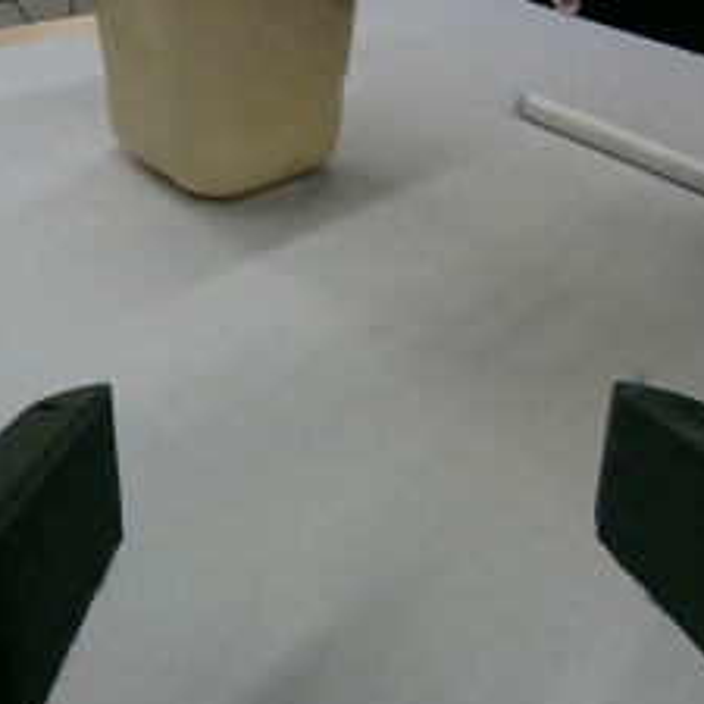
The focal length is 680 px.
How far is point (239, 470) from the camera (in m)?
0.18
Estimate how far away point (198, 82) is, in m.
0.24
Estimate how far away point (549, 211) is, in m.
0.31
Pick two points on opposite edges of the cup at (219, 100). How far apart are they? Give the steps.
Physical span ≈ 9.8 cm
Opposite edges: (107, 100), (342, 100)
Apparent span = 342 - 107 = 235 px
